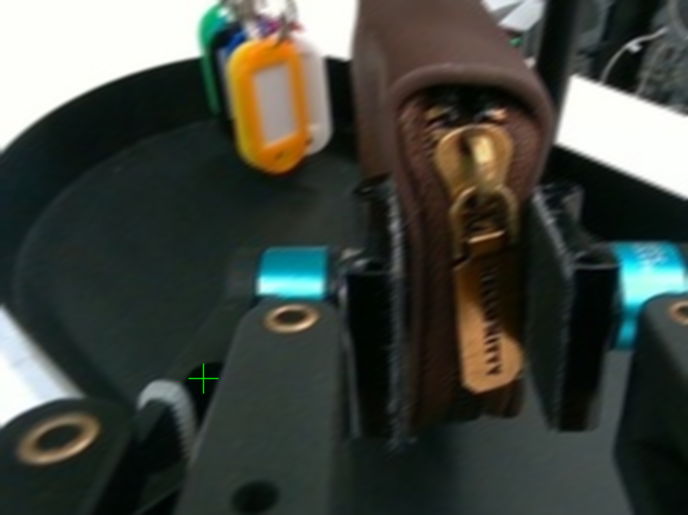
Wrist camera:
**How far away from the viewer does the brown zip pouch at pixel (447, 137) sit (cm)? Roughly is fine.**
9

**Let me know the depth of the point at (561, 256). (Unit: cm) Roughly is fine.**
8

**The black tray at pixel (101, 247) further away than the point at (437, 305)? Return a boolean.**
true

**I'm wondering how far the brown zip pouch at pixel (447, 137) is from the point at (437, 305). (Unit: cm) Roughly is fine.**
3

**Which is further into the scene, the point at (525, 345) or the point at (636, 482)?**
point at (525, 345)

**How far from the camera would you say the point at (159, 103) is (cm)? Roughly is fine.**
25

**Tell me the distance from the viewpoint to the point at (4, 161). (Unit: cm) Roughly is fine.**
21

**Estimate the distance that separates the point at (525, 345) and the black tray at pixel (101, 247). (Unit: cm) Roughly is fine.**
16

